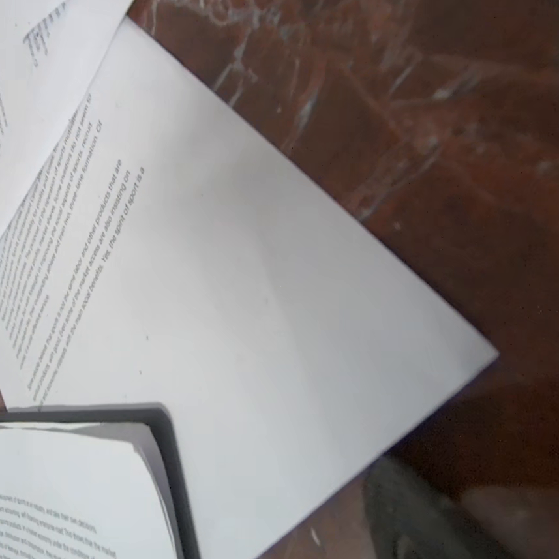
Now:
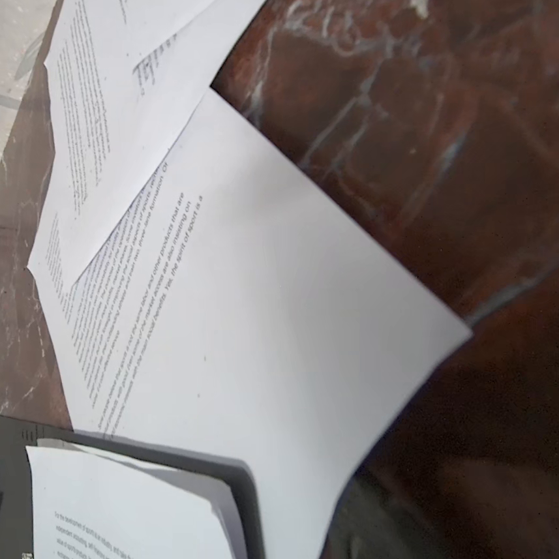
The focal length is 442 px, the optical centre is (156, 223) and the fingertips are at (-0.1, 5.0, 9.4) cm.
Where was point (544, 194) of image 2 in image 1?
[373, 141]
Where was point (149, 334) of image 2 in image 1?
[86, 301]
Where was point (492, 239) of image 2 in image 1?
[340, 180]
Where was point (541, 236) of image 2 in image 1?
[373, 174]
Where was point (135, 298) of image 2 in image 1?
[66, 266]
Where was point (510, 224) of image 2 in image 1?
[352, 167]
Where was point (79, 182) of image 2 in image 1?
out of view
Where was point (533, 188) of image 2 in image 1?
[365, 136]
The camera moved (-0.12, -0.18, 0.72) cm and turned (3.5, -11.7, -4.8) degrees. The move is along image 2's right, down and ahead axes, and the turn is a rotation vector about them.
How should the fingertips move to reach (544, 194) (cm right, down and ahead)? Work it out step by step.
Match in image 1: (373, 141)
Lens distortion: small
With the camera's turn undone = (373, 141) rotated by (-3.5, 11.7, 4.8) degrees = (503, 184)
Parallax in x = 503 - 544 = -41 px
Pixels from centre = 503 - 156 = 347 px
Depth = (focal length * move right - pixels from centre * move ahead) / parallax = (442 * (-0.12) - 347 * 0.72) / (-41) = (-53.04 - 249.84) / (-41) = -302.88 / (-41) = 7.4 cm
Right of the camera = (x - centre x) * depth / focal length = (544 - 156) * 7.4 / 442 = 6.5 cm
Down from the camera = (y - centre y) * depth / focal length = (194 - 223) * 7.4 / 442 = -0.5 cm
Offset = (right, down, depth) - fingertips = (6.5, -0.5, 7.4) - (-0.1, 5.0, 9.4) = (6.6, -5.5, -2.0) cm
Would the fingertips close on that exact spot? no
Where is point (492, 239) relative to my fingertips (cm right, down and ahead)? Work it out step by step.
Match in image 1: (340, 180)
Lens distortion: small
With the camera's turn undone = (340, 180) rotated by (-3.5, 11.7, 4.8) degrees = (459, 225)
Parallax in x = 459 - 492 = -33 px
Pixels from centre = 459 - 156 = 303 px
Depth = (focal length * move right - pixels from centre * move ahead) / parallax = (442 * (-0.12) - 303 * 0.72) / (-33) = (-53.04 - 218.16) / (-33) = -271.2 / (-33) = 8.2 cm
Right of the camera = (x - centre x) * depth / focal length = (492 - 156) * 8.2 / 442 = 6.2 cm
Down from the camera = (y - centre y) * depth / focal length = (239 - 223) * 8.2 / 442 = 0.3 cm
Offset = (right, down, depth) - fingertips = (6.2, 0.3, 8.2) - (-0.1, 5.0, 9.4) = (6.3, -4.7, -1.2) cm
Would the fingertips close on that exact spot? no
